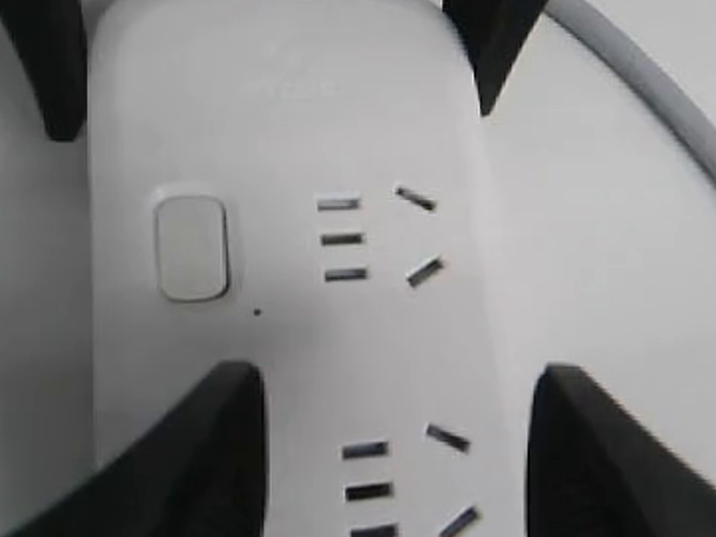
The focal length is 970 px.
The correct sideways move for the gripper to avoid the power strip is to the right.
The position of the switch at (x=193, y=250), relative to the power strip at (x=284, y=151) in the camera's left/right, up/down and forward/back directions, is 14 mm left, 17 mm down and 9 mm back.
